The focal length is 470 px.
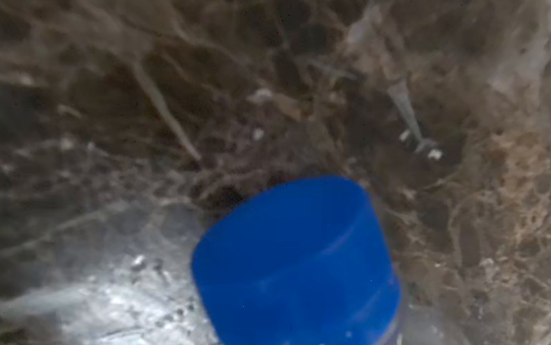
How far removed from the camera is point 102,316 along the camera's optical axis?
0.298 feet

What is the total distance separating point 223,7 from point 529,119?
0.232ft

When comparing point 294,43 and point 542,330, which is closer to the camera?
point 294,43

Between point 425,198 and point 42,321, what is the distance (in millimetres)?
79

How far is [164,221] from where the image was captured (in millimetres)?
88

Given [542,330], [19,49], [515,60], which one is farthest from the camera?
[542,330]

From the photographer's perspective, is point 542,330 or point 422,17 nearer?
point 422,17

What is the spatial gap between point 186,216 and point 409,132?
4.7cm

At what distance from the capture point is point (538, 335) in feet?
0.428

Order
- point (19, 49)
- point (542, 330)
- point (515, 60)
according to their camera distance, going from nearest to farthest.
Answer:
point (19, 49)
point (515, 60)
point (542, 330)

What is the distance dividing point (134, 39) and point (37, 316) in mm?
49

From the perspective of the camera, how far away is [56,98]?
0.077 m

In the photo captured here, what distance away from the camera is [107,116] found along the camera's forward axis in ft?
0.261

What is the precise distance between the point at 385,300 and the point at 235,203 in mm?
34

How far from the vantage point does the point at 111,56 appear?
3.04 inches

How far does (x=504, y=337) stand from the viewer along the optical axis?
0.126 meters

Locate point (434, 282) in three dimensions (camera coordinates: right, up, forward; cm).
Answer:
(4.0, -2.6, 11.1)

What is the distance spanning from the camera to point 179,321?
0.095 meters

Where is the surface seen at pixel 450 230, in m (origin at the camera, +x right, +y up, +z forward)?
(0.042, -0.013, 0.106)

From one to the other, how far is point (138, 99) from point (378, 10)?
4.3cm

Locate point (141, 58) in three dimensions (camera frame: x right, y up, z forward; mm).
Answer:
(-20, 16, 78)

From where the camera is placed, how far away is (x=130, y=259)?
88 mm

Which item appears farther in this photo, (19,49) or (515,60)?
(515,60)
